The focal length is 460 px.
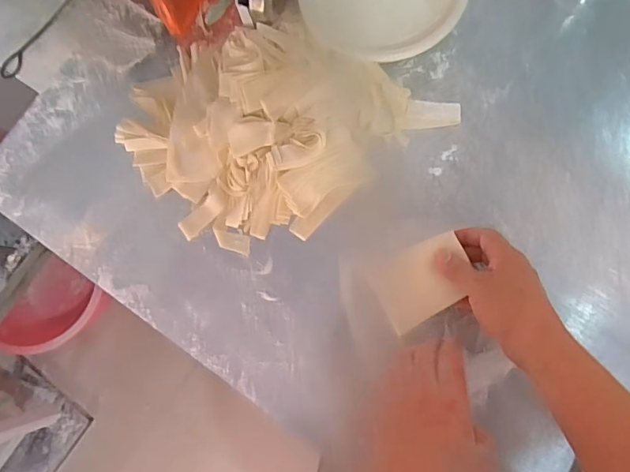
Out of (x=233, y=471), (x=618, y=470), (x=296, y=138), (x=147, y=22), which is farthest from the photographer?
(x=233, y=471)

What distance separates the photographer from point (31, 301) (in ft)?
4.805

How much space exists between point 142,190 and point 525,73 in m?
0.500

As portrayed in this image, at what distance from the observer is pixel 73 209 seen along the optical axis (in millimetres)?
594

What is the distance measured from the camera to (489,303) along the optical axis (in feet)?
1.372

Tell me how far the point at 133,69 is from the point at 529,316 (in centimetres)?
56.0

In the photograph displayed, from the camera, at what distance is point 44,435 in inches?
54.58

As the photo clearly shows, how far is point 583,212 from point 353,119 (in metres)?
0.292

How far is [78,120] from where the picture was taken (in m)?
0.616

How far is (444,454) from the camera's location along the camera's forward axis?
1.250 ft

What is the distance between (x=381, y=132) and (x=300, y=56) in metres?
0.135

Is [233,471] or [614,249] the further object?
[233,471]

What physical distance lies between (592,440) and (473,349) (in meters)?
0.172

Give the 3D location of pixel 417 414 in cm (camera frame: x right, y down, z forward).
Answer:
(8.7, 15.3, 39.6)

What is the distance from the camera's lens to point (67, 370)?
141.6cm

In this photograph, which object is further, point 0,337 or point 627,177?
point 0,337

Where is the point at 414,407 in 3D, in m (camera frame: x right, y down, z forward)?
(0.085, 0.148, 0.399)

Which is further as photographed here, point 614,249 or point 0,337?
point 0,337

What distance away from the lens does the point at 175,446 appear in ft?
4.566

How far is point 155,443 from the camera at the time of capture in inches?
54.64

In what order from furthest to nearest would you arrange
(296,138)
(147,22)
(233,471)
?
1. (233,471)
2. (147,22)
3. (296,138)

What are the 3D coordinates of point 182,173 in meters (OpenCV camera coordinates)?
(-0.162, -0.077, 0.569)

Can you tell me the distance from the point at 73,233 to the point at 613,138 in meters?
0.671
